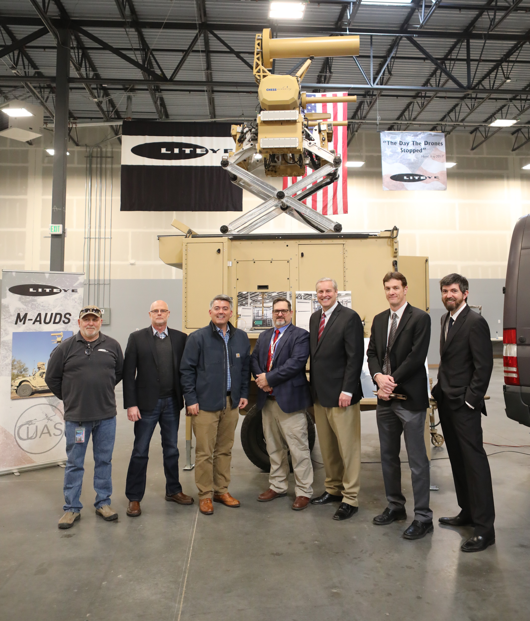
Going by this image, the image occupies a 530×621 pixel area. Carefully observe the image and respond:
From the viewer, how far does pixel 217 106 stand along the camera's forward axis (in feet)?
43.6

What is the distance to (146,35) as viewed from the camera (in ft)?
33.4

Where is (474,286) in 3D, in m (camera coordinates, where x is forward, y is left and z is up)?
(15.12, -7.18, 0.83)

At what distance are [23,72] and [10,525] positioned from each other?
11.5 m

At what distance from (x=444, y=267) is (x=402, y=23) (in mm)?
7711

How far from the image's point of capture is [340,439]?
3.60 m

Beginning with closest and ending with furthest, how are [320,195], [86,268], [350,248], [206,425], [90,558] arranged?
1. [90,558]
2. [206,425]
3. [350,248]
4. [320,195]
5. [86,268]

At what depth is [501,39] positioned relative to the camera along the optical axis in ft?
33.1

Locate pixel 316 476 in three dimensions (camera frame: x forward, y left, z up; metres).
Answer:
(4.63, -0.54, -1.74)

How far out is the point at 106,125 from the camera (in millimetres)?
13203

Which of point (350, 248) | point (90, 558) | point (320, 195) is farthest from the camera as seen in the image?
point (320, 195)

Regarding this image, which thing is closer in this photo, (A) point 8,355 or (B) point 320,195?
(A) point 8,355

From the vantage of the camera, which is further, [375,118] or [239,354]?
[375,118]

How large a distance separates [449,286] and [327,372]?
1.16 metres

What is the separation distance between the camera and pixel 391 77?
12141 millimetres

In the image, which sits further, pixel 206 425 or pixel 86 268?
pixel 86 268

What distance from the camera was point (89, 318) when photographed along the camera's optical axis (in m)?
3.57

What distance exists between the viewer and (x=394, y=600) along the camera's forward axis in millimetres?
2422

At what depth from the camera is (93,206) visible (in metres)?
14.2

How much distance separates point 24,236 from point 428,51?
1276 centimetres

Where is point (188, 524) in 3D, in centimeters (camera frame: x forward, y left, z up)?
(343, 59, -166)

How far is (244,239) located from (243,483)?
2461 millimetres

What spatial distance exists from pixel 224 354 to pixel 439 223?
1333 centimetres
